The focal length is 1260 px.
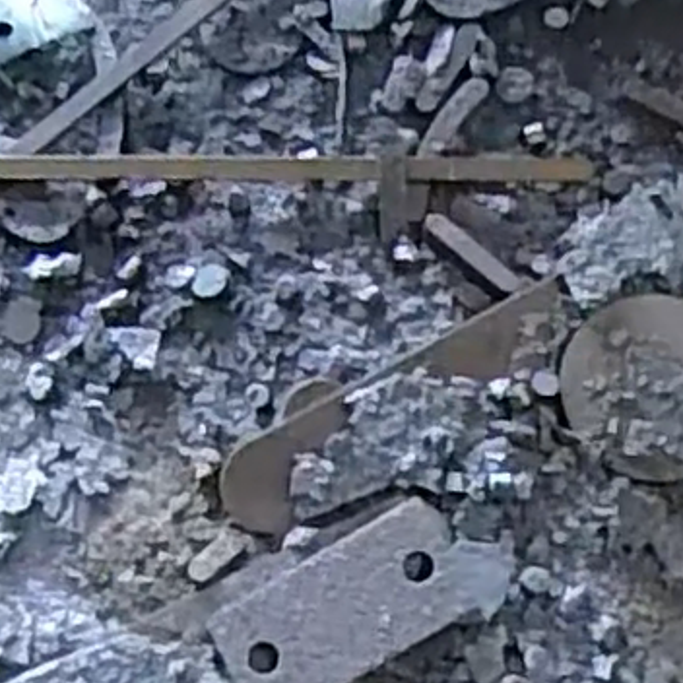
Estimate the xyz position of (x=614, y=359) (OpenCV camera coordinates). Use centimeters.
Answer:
(11.5, 0.8, 53.4)

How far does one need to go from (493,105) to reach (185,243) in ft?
0.506

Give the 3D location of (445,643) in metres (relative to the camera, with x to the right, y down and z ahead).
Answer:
(0.042, 0.121, 0.512)

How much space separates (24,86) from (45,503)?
19.3 centimetres

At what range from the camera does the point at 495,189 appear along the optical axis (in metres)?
0.571

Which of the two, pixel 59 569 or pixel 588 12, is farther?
pixel 588 12

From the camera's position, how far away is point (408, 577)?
1.657 ft

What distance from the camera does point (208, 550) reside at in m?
0.523

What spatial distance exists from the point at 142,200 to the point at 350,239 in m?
0.095

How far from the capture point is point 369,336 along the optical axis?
0.550 metres

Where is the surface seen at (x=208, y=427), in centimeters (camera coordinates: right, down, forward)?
(-5.7, 3.7, 54.4)

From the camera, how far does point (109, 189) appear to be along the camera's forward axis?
56.8 centimetres

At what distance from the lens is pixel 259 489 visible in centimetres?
52.5

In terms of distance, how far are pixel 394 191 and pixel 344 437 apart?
0.376 feet

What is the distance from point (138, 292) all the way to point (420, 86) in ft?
0.521

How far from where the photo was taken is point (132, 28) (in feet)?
1.937

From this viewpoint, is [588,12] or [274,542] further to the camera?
[588,12]

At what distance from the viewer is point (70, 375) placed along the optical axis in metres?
0.546

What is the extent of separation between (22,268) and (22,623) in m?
0.153

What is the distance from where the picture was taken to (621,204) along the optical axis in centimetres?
55.5
